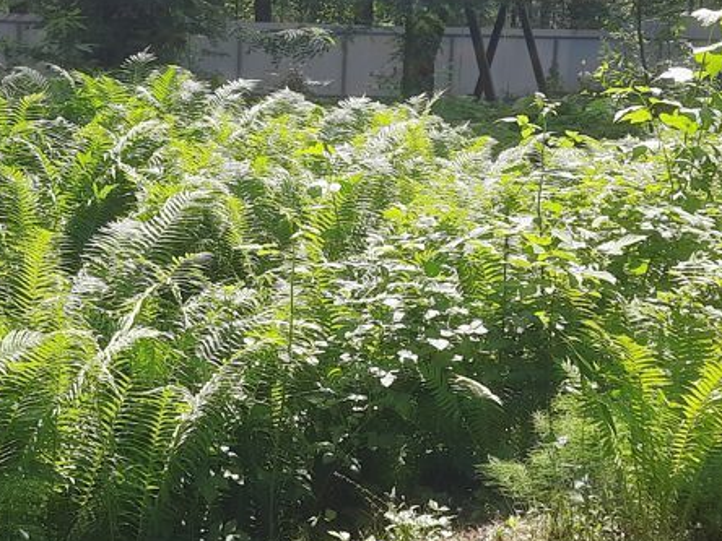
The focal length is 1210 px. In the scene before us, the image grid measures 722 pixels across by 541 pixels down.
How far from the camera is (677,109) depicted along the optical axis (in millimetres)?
6152

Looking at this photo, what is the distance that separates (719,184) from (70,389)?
3653 millimetres

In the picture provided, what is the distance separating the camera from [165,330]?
5.13 meters

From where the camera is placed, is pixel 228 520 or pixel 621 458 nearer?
pixel 621 458

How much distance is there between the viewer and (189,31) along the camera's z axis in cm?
1511

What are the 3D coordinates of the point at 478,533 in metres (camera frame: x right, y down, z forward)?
(0.38, 0.87, 4.10)

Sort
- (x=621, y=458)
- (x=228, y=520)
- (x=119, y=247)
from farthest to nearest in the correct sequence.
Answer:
(x=119, y=247), (x=228, y=520), (x=621, y=458)

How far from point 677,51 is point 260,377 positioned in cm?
1586

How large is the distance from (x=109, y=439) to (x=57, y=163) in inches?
133

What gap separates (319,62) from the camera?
2706 cm

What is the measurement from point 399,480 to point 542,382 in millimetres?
679

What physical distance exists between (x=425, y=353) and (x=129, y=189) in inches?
117

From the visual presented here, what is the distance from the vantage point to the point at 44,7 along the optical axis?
1487 centimetres

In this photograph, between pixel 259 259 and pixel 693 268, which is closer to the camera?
pixel 693 268

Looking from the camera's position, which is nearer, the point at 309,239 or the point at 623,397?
the point at 623,397

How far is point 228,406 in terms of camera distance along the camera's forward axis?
4388 mm

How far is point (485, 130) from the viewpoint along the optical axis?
13234 millimetres

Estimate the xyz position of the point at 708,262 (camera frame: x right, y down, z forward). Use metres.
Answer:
(1.25, -0.03, 4.52)

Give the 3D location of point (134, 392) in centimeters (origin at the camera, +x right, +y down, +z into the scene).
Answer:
(-82, 44, 434)

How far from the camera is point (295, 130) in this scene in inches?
318

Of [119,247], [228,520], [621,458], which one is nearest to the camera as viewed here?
[621,458]

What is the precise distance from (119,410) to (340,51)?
2331 centimetres

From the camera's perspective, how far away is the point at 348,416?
4.86 m
